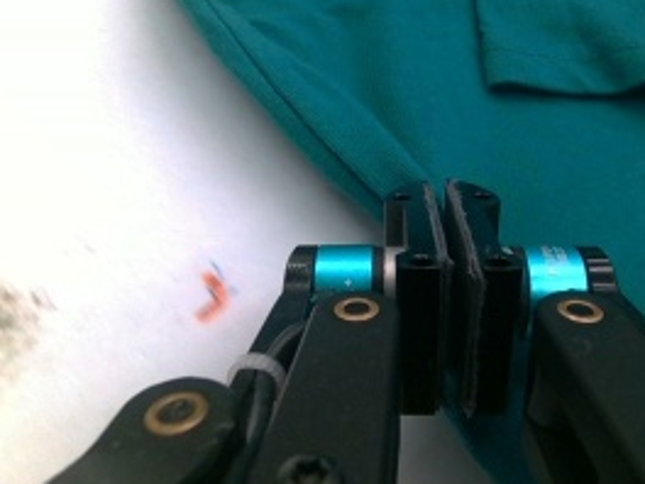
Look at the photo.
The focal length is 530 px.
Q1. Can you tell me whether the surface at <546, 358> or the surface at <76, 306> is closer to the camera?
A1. the surface at <546, 358>

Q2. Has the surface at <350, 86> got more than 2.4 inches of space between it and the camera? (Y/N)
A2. Y

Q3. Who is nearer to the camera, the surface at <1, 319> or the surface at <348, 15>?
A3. the surface at <1, 319>

